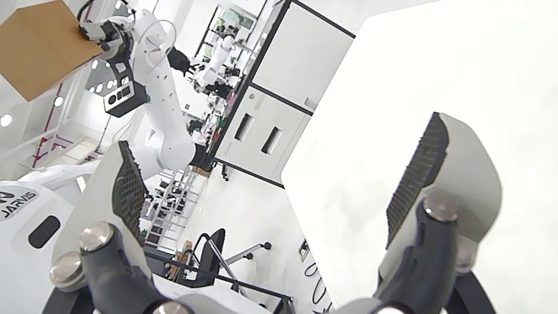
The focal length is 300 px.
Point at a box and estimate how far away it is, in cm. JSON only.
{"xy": [37, 47], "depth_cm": 31.7}
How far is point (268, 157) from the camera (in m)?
1.30
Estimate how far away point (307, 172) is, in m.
0.84
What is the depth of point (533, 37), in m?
0.37
